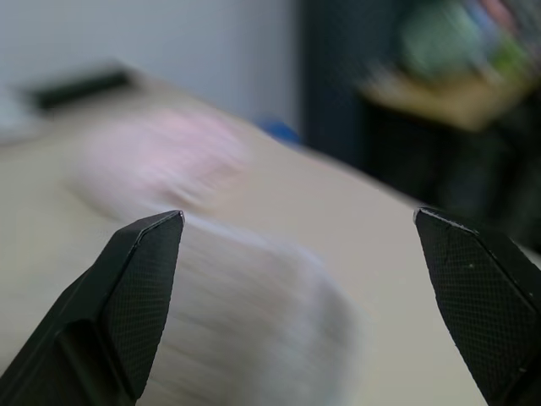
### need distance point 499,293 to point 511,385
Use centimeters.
Approximately 1.7 cm.

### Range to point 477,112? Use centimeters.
I'd estimate 76.3 cm.

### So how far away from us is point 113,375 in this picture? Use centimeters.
The depth is 6.3 cm.

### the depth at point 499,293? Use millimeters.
The camera is 65 mm from point 499,293.

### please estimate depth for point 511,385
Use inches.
2.4 in, roughly.

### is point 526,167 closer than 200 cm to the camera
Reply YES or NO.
YES

